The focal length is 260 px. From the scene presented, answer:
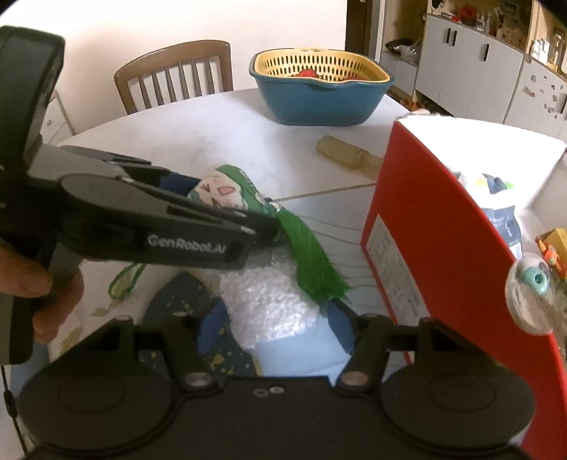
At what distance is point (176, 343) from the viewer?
7.2 centimetres

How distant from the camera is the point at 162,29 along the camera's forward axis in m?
0.70

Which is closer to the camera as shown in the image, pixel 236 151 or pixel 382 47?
pixel 236 151

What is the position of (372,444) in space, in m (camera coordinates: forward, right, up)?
(0.036, 0.018, -0.038)

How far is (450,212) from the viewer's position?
0.10 metres

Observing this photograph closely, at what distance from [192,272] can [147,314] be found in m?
0.05

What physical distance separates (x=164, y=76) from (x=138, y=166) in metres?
0.96

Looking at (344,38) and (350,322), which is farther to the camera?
(344,38)

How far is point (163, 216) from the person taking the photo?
0.08 meters

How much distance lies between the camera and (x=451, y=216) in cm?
9.5

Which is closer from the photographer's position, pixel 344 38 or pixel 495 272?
pixel 495 272

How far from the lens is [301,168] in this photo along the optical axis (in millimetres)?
264

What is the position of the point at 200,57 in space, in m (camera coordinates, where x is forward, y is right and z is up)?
(0.775, -0.288, 0.691)

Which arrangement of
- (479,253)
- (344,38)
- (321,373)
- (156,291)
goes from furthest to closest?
(344,38)
(156,291)
(321,373)
(479,253)

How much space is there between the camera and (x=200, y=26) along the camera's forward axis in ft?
2.42

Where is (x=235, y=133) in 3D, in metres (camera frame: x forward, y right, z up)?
(0.311, -0.053, 0.137)

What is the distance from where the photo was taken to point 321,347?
0.16 m

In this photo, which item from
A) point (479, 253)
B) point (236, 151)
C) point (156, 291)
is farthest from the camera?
point (236, 151)

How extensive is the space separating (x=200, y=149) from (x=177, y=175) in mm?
121

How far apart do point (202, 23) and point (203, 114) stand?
2.563ft

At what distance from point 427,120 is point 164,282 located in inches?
8.25

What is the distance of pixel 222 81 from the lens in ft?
2.88

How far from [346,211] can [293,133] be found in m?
0.14
